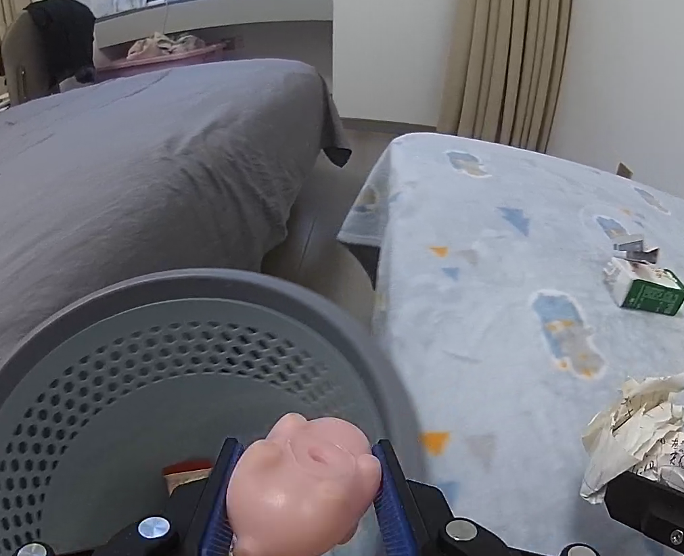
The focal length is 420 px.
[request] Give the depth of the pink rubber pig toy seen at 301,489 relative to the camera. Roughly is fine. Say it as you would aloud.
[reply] Eight centimetres.
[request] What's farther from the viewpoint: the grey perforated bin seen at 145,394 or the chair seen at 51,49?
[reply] The chair.
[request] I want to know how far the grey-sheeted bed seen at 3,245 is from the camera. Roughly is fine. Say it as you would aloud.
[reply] Twenty-nine centimetres.
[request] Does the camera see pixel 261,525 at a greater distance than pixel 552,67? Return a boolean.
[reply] False
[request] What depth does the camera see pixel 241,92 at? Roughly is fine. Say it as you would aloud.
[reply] Seventy centimetres.
